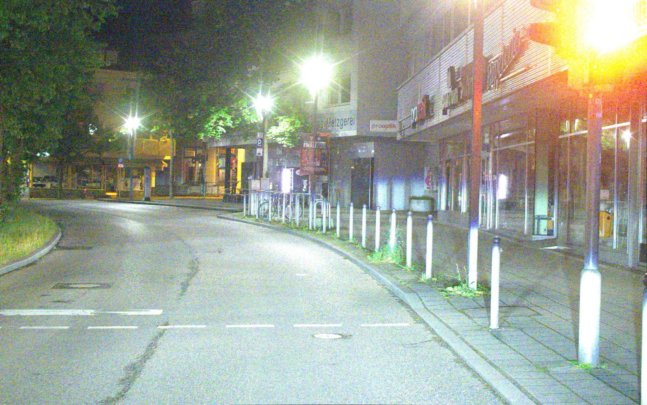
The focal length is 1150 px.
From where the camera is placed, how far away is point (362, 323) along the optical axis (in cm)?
1239

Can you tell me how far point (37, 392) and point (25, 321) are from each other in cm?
432

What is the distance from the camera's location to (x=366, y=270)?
19.3m

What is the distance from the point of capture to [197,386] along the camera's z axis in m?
8.70

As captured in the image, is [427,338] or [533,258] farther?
[533,258]

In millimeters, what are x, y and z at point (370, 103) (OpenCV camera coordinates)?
(2172, -4123, 50583)

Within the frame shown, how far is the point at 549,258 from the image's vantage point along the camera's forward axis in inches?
833

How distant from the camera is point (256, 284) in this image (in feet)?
55.5

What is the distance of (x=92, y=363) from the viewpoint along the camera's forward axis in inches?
382

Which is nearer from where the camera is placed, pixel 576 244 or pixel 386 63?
pixel 576 244

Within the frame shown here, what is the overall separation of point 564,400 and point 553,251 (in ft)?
51.3

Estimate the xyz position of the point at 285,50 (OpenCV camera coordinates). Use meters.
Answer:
(-1.64, -6.73, 52.76)

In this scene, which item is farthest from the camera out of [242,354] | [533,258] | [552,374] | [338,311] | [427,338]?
[533,258]

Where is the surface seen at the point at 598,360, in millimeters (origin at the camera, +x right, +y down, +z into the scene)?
(2129, 1239, 8879)

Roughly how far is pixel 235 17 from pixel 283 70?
10.4 ft

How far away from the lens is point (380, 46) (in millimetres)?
50710

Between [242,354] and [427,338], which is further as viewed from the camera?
[427,338]

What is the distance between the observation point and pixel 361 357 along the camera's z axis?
10.1 meters

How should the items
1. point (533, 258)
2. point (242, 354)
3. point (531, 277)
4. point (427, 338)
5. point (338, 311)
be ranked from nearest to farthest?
point (242, 354)
point (427, 338)
point (338, 311)
point (531, 277)
point (533, 258)

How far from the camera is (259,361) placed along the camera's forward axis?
980cm

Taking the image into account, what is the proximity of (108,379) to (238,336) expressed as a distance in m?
2.78

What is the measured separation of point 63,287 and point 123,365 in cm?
692

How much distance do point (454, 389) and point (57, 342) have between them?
4.22 metres
